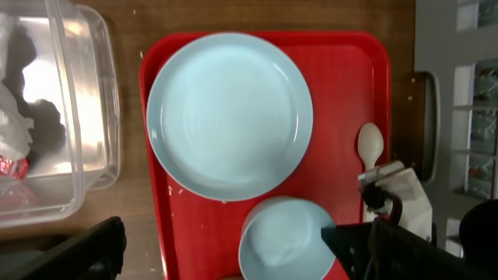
the spoon seen at (x=371, y=144) L/R of the fingertips	Right.
forward reach from the jaw tips to the spoon seen at (x=371, y=144)	22.7 cm.
